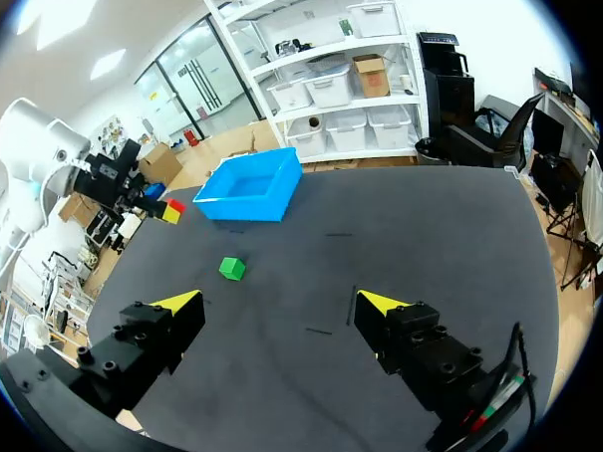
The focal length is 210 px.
**For my depth test, please say which of the spot at pixel [217, 99] and the spot at pixel [246, 354] is the farther object.
[1] the spot at pixel [246, 354] [2] the spot at pixel [217, 99]**
[2]

**Along the viewing direction, how far away is the spot at pixel [252, 118]?
[1] 335 cm [2] 155 cm**
[1]

**Along the viewing direction, how far away is the spot at pixel [148, 174]?
[1] 273 cm [2] 850 cm [3] 155 cm [4] 482 cm**
[1]

**I'm checking: the spot at pixel [232, 135] further than 450 cm from the camera?
[1] No [2] Yes**
[1]

**From where the camera stands, is the spot at pixel [384, 75] or the spot at pixel [246, 184] closer?
[1] the spot at pixel [246, 184] [2] the spot at pixel [384, 75]**
[1]

